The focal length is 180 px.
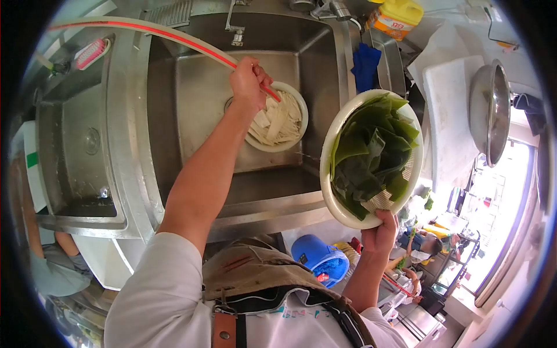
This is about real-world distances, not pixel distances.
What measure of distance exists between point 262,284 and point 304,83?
2.191 ft

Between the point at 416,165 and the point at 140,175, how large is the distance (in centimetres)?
62.4

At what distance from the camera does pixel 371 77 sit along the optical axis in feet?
1.30

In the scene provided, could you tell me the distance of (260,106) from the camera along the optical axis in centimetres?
33.0

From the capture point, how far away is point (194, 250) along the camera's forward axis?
186 millimetres

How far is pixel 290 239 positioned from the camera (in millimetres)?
1497

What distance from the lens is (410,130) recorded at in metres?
0.25

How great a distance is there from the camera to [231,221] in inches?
17.05

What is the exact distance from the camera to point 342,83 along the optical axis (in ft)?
1.42

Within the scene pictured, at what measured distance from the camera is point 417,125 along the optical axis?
0.881 feet

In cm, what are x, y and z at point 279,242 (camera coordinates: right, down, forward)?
(-0.1, 23.7, 54.5)

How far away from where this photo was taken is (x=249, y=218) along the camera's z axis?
447 millimetres

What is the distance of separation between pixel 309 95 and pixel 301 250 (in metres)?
1.19

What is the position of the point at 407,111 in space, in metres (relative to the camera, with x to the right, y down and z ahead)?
(0.241, -0.109, 0.261)

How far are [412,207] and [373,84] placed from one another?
7.404 ft

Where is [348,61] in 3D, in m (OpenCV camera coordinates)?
(0.198, -0.311, 0.419)
